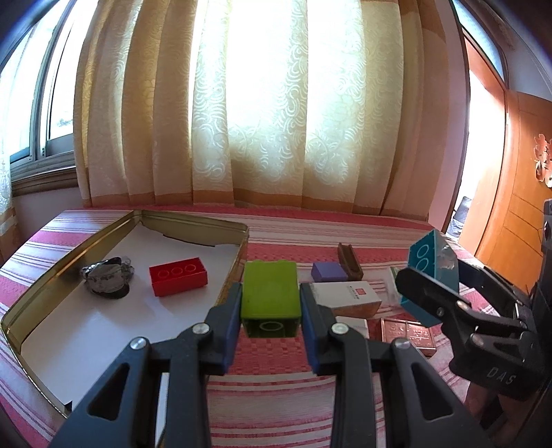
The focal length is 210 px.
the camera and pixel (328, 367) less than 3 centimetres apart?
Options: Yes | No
No
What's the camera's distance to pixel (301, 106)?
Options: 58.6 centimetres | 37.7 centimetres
37.7 centimetres
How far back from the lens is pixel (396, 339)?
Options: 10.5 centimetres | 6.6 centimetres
6.6 centimetres
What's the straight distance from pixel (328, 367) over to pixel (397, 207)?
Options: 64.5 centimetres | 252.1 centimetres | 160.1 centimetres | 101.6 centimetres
64.5 centimetres
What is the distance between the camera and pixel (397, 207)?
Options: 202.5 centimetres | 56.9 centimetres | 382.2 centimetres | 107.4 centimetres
56.9 centimetres
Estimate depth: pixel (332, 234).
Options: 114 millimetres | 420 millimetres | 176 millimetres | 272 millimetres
420 millimetres
